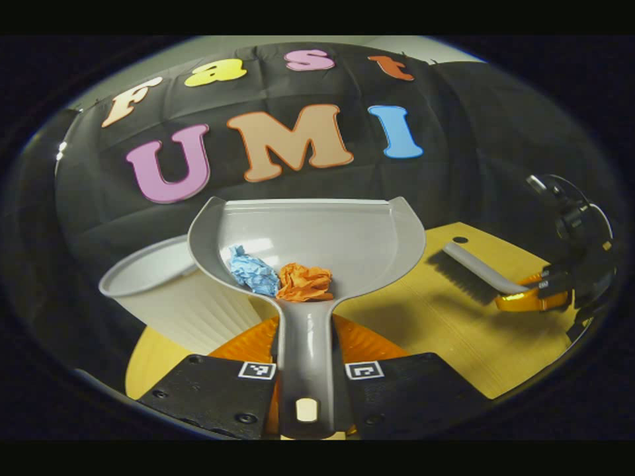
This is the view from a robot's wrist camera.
I'd like the distance from the camera to the spot at [280, 356].
A) 3.4 in
B) 7.3 in
A
How far from the camera would you say the spot at [176, 375] is?
A) 3.5 in
B) 2.0 in
B
What's the spatial distance between the spot at [376, 348] and the spot at [395, 353]?
0.4 in
What's the distance to the spot at [376, 348] from the camera position?
A) 28.3 in
B) 14.2 in
C) 3.6 in
D) 7.2 in
C
Tell me if the spot at [370, 336] is nearer to the camera than 1.8 in.
A) Yes
B) No
B
How far apart are the spot at [266, 369] and the spot at [389, 352] in real space, point to point?
A) 1.4 in
B) 2.4 in
B
Find the depth of the spot at [389, 352].
A) 1.1 in
B) 3.5 in
C) 1.9 in
B
